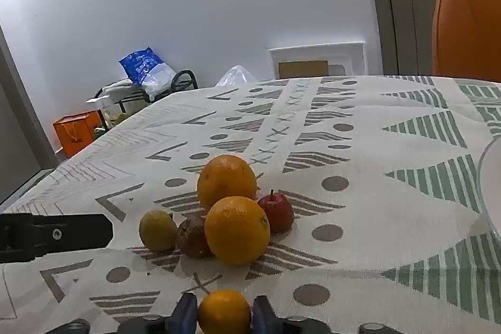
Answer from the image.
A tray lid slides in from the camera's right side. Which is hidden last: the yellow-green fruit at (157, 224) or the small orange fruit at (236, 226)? The yellow-green fruit.
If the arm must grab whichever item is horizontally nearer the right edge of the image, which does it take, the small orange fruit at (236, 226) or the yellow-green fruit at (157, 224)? The small orange fruit.
